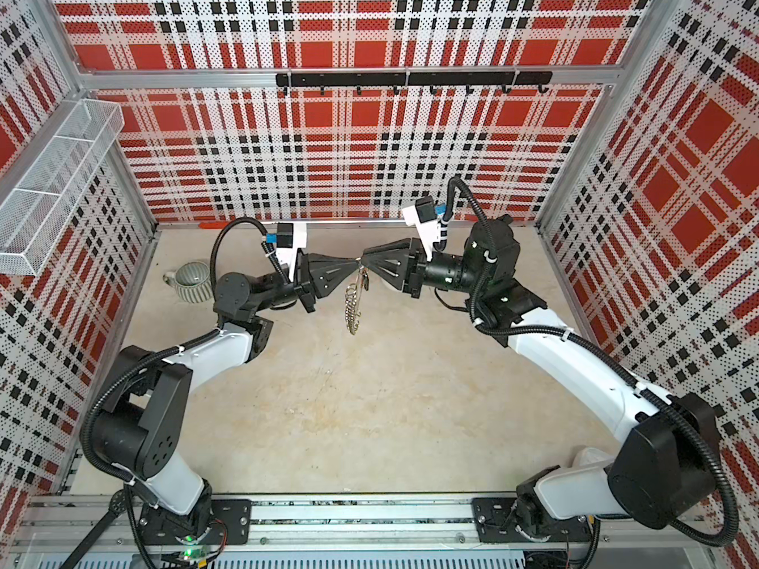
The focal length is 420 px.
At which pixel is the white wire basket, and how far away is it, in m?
(92, 130), 0.919 m
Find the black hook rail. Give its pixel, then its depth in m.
(358, 81), 0.910 m
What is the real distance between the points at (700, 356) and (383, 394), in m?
0.587
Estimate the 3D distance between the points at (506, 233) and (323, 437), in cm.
54.8
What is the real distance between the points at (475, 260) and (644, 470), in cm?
29.9
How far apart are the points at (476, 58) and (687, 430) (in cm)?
79.8
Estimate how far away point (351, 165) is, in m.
1.156
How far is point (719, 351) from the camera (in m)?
0.713
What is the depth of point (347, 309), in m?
0.716
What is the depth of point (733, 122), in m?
0.687
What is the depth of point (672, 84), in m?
0.813
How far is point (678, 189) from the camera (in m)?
0.796
